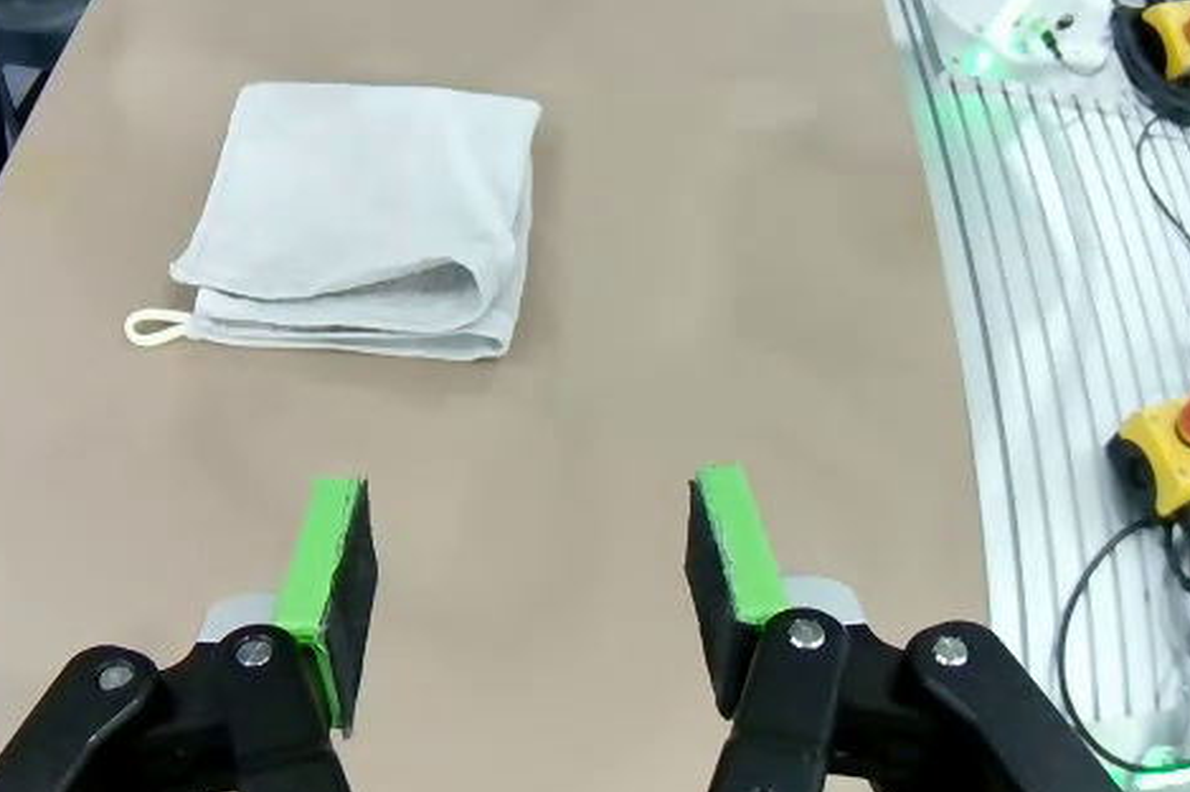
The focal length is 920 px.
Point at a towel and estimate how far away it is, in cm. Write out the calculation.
Position in the image: (369, 222)
Endpoints: (205, 207), (529, 229)
Apparent size = √((529 − 205)² + (229 − 207)²) = 325 px
Physical size ≈ 19.1 cm
Depth = focal length × physical size / apparent size = 920 × 19.1 / 325 = 54.1 cm
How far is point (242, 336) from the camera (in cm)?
47.7
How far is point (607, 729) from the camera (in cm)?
38.0
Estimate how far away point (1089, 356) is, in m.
0.656
